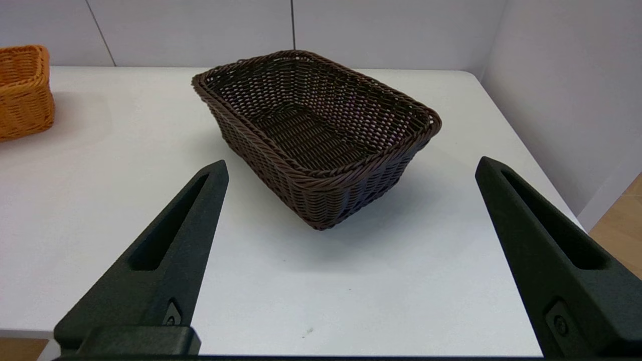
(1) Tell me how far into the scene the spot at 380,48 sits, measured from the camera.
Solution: 63.4 cm
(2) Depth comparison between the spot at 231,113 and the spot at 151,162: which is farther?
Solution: The spot at 151,162
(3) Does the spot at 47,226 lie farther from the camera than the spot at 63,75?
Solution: No
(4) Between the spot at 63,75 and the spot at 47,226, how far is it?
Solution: 47.2 cm
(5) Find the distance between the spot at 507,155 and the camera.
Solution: 43.3 cm
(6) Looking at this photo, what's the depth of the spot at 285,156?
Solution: 28.7 cm
